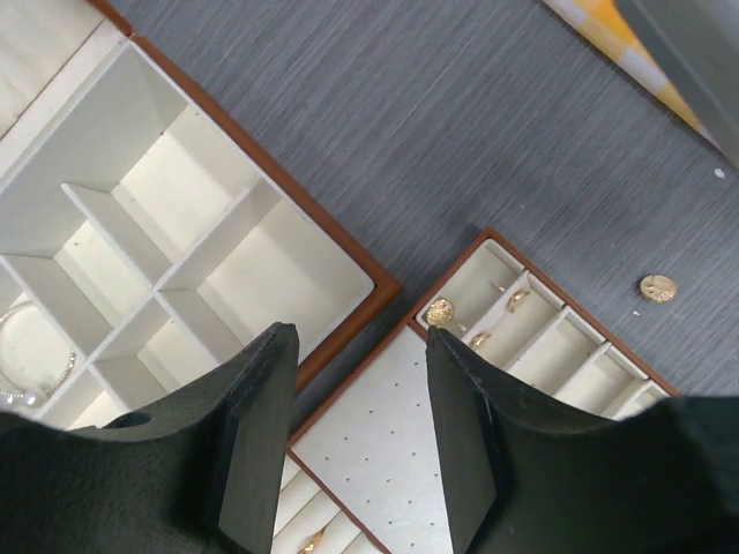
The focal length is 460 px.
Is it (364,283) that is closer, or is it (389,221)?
(364,283)

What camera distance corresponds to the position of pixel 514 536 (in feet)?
0.23

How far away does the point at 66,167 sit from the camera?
23.4 centimetres

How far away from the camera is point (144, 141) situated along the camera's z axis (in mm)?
260

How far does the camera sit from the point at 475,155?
243mm

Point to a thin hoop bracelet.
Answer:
(66, 361)

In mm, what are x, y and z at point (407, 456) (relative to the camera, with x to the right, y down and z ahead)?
(18, 86, 220)

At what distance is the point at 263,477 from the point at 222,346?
0.14 metres

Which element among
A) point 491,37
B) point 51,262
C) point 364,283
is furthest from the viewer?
point 51,262

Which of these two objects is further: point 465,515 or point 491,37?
point 491,37

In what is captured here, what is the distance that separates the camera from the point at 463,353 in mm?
113

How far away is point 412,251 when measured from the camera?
0.807ft

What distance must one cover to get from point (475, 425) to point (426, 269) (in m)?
0.16

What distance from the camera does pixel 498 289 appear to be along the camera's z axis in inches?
9.20

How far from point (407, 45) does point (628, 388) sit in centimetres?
21.3

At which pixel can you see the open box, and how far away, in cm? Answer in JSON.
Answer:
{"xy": [375, 283], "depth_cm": 18.8}

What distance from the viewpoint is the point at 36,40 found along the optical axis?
8.03 inches

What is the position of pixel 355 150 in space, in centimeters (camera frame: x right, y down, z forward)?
(-0.9, -7.2, 25.3)

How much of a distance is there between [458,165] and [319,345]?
12.5cm
